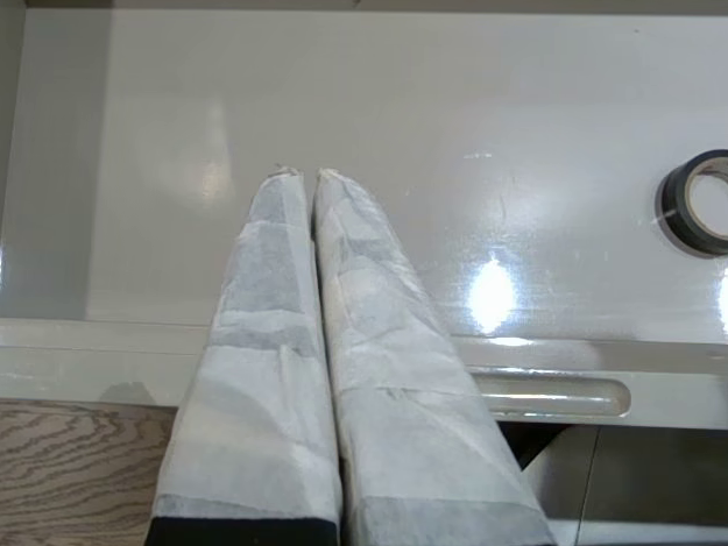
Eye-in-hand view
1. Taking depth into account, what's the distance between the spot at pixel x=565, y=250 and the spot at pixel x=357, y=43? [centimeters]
Approximately 18.4 cm
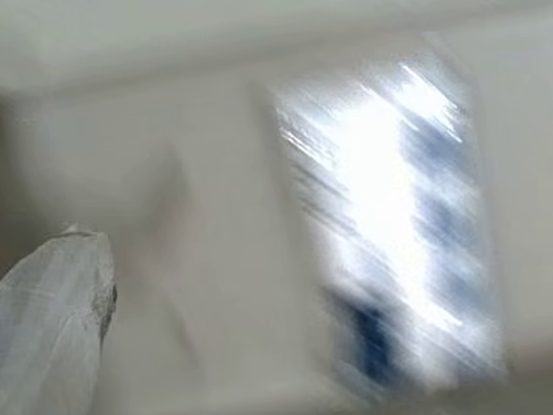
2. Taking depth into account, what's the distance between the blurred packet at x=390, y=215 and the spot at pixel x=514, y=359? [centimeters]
Approximately 13.1 cm
